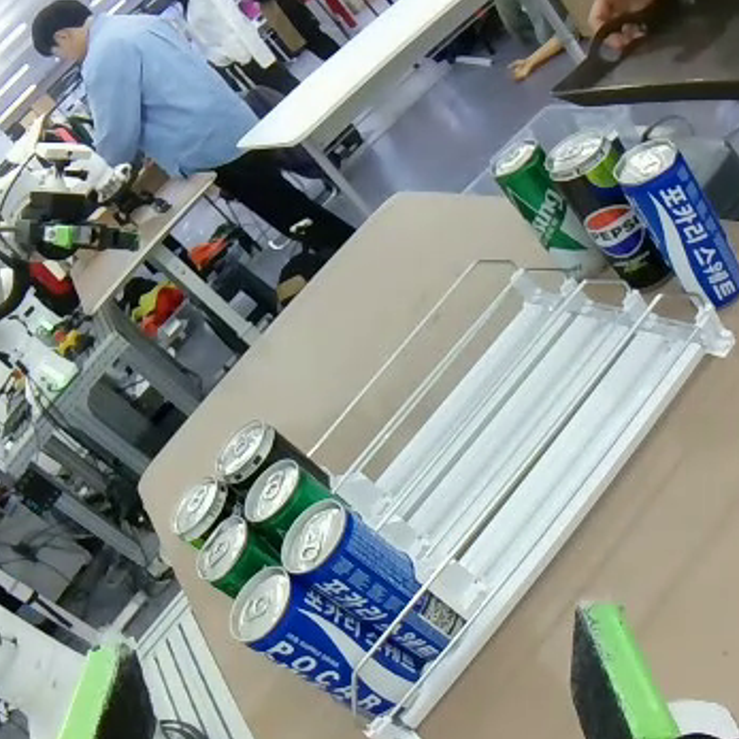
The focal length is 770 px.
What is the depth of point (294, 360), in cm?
98.3
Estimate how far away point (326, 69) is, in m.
2.31
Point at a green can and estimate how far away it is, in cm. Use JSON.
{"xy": [520, 169], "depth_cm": 62.2}
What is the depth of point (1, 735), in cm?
281.2
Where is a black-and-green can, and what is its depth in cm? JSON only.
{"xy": [288, 488], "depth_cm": 51.4}
